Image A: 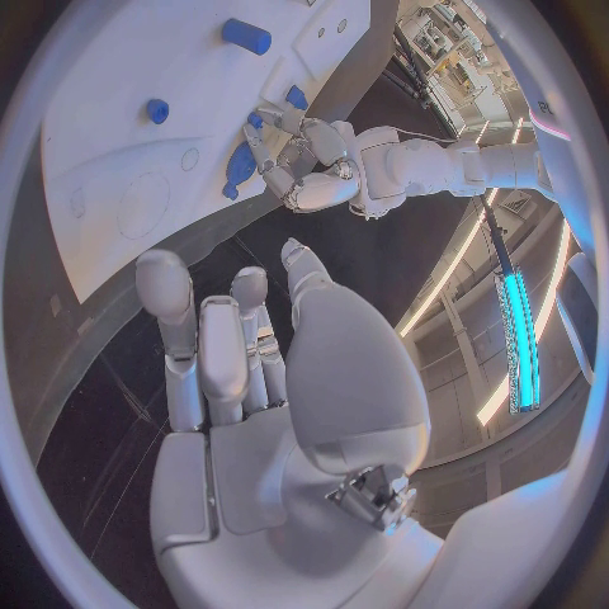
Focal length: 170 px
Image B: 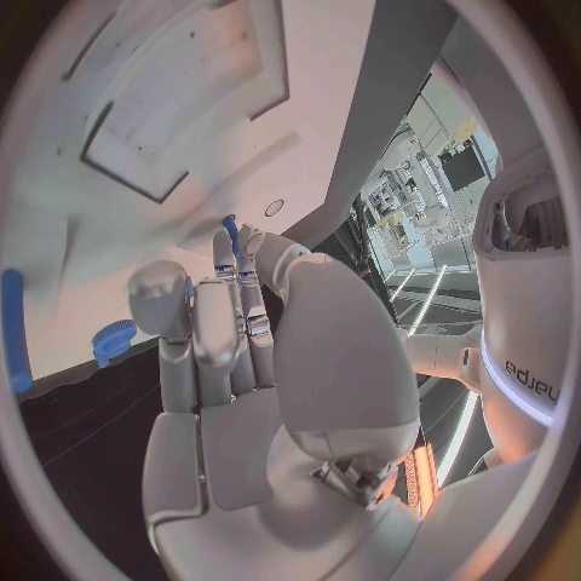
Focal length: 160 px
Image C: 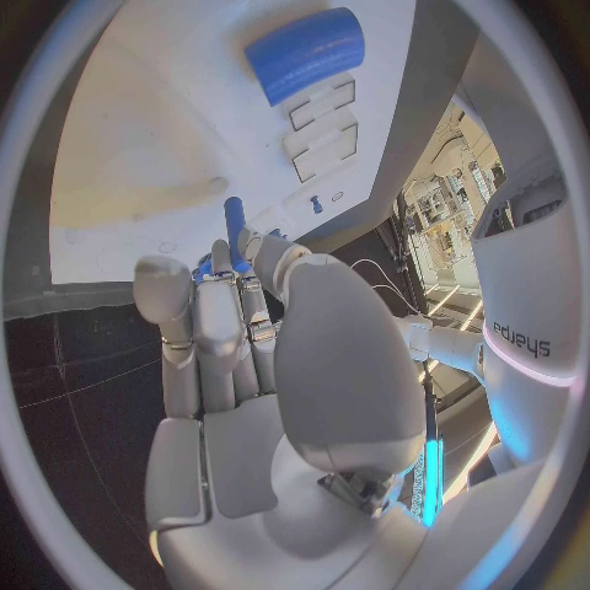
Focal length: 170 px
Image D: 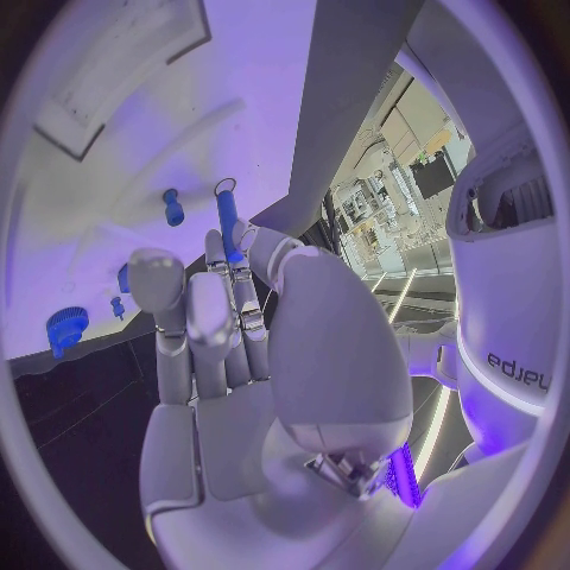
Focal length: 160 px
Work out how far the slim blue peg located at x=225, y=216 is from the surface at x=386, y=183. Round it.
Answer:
327 centimeters
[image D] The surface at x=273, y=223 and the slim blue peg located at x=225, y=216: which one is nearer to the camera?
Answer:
the slim blue peg located at x=225, y=216
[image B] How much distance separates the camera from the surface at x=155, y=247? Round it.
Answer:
10 centimeters
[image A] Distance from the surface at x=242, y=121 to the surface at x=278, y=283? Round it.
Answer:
79 centimeters
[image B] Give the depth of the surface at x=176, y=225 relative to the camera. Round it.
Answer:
9 centimeters
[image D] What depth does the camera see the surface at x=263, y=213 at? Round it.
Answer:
25 centimeters
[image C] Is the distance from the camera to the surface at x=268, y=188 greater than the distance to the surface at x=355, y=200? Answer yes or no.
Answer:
no
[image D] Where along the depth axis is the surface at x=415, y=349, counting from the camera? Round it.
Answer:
30 centimeters
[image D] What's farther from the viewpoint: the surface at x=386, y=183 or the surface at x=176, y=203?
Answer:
the surface at x=386, y=183
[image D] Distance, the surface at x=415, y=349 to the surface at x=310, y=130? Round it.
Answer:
43 centimeters
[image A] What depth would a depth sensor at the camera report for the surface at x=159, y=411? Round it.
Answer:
52 centimeters
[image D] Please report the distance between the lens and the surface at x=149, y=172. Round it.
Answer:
7 centimeters
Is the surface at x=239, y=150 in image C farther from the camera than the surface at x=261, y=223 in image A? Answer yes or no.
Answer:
no
